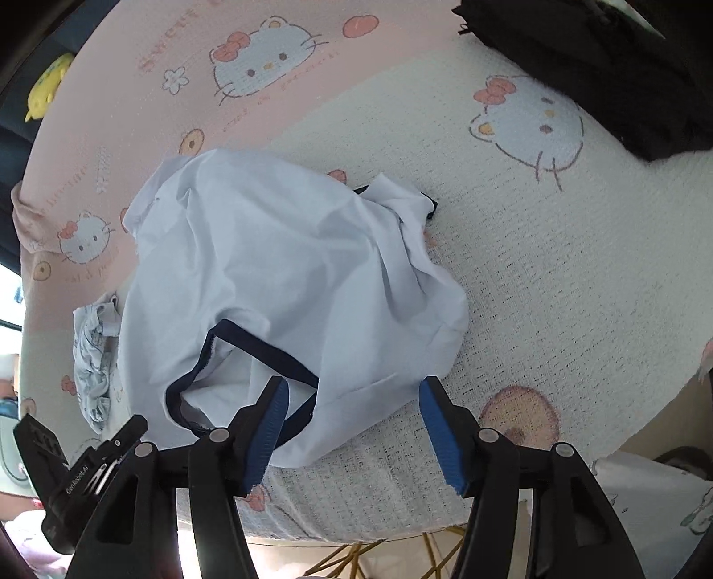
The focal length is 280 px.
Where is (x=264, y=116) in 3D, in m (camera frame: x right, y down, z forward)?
(-0.127, -0.265, 0.294)

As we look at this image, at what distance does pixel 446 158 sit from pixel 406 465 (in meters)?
0.20

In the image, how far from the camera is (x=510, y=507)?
0.148 ft

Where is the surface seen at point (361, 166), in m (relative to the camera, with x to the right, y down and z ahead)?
(0.004, -0.112, 0.196)

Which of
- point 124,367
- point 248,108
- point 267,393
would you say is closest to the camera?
point 267,393

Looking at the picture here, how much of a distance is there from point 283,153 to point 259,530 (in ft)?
1.16

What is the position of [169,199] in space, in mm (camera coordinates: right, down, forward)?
(-202, -118, 228)

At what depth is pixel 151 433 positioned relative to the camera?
0.19 m

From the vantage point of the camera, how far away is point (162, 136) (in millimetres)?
345

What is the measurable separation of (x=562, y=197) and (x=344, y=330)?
15.5 centimetres

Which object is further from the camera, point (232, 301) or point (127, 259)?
point (127, 259)

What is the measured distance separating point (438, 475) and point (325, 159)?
0.819ft

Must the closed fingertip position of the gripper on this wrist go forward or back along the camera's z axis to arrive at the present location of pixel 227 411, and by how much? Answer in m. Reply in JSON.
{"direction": "forward", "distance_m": 0.036}

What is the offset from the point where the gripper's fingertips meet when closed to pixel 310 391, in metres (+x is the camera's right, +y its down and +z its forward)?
(-0.027, 0.010, 0.020)

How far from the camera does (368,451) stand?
141mm

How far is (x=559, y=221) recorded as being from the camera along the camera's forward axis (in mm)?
123

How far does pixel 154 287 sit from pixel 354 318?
205 millimetres

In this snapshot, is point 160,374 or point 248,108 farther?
point 248,108

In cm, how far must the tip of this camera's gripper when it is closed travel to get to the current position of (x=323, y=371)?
1.9

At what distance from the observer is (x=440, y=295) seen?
0.419ft

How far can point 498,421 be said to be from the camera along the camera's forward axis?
4.65 inches

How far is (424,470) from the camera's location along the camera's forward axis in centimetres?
12.7

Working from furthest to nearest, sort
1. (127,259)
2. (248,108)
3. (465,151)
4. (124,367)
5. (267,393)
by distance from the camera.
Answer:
(127,259) > (248,108) > (124,367) > (465,151) > (267,393)

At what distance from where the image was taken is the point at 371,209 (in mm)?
133

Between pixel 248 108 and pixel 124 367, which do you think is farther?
pixel 248 108

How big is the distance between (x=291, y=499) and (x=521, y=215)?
23.5cm

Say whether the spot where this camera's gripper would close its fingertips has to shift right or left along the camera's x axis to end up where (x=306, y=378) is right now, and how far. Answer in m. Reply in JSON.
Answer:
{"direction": "left", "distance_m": 0.029}
